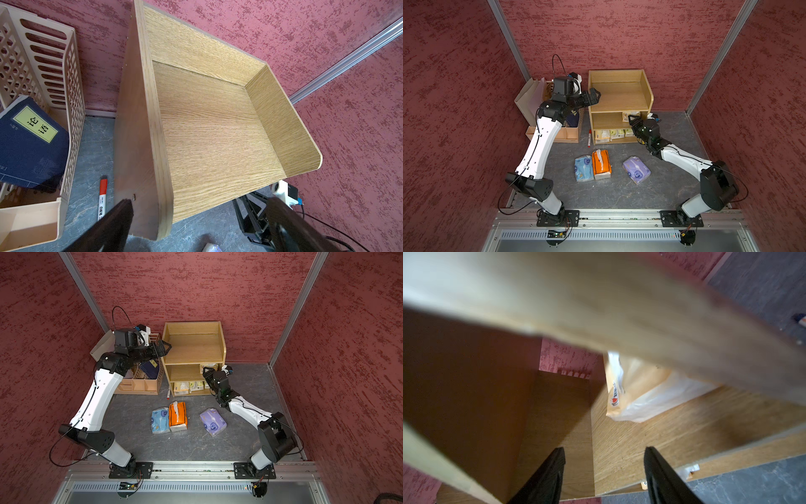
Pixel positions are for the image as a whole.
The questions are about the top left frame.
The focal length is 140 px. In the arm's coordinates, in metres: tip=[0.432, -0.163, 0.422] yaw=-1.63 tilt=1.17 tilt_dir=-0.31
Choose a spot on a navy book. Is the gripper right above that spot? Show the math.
Navy book: pixel (32, 142)
Going straight down, the gripper lands at: (159, 217)
Gap right in the image: about -0.222 m
Gap up in the image: about 0.128 m
Image right, in the arm's axes = (cos(yaw), sin(yaw)) = (cos(-1.63), sin(-1.63)) = (-0.059, -0.998)
Image up, in the arm's axes = (-sin(yaw), cos(yaw)) = (0.998, -0.059)
Move = gap right * image right + gap up * image up = -0.222 * (-0.059, -0.998) + 0.128 * (0.998, -0.059) = (0.141, 0.214) m
New position = tip + move = (0.432, -0.163) + (0.141, 0.214) = (0.573, 0.051) m
Distance to move = sqrt(0.141^2 + 0.214^2) = 0.256 m
Lined up (within 0.02 m)? 0.256 >= 0.02, so no
